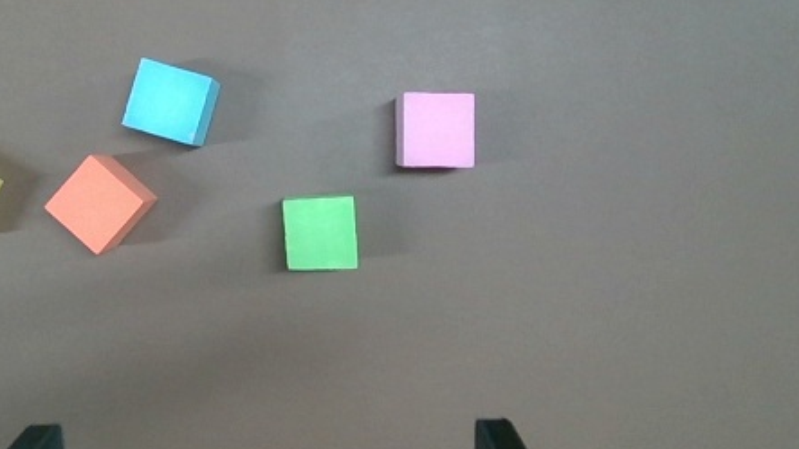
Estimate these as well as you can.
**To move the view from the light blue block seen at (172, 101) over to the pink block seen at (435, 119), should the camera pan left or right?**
Right.

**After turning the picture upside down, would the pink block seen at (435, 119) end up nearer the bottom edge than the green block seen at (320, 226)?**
Yes.

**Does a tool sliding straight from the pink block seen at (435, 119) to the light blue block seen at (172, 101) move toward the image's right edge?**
No.

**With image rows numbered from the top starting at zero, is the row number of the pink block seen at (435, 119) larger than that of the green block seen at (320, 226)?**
No.

